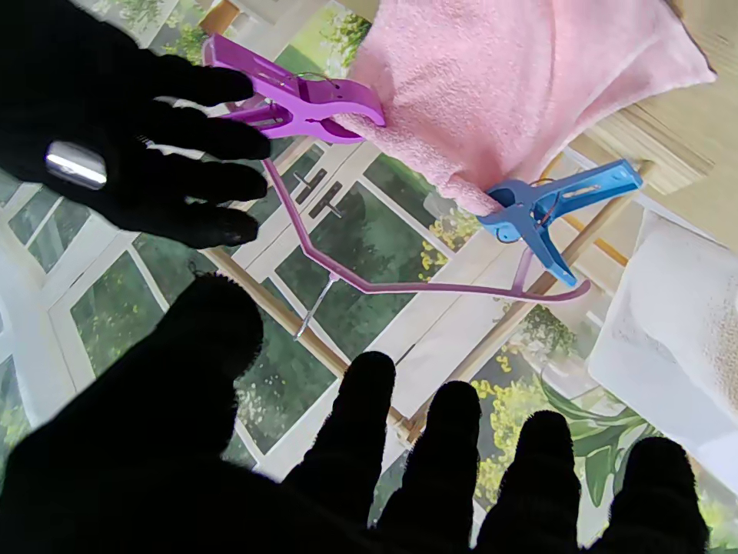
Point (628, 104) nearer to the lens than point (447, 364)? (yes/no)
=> yes
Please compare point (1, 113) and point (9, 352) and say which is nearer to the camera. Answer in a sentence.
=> Point (1, 113) is closest.
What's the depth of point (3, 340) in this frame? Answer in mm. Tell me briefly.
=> Looks like 824 millimeters.
